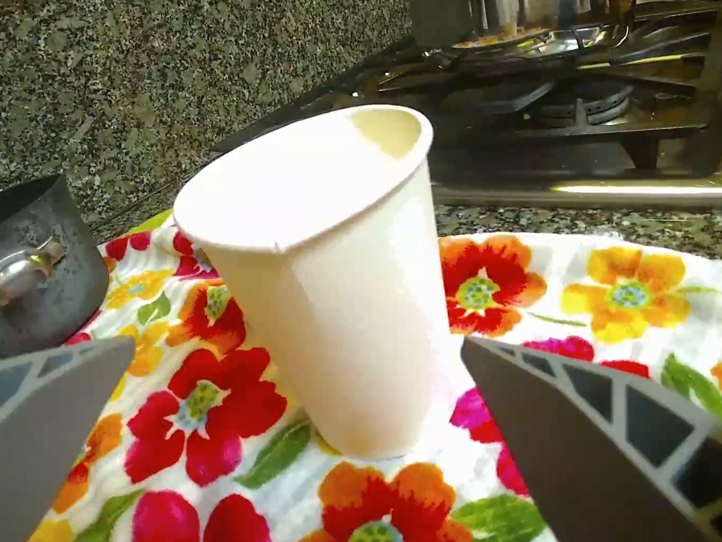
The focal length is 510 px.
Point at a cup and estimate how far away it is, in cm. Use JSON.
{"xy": [354, 325], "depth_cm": 14.3}
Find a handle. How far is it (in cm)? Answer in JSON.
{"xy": [22, 271], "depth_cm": 30.6}
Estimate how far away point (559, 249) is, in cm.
23.2
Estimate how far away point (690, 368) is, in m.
0.161
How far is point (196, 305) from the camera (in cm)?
31.8
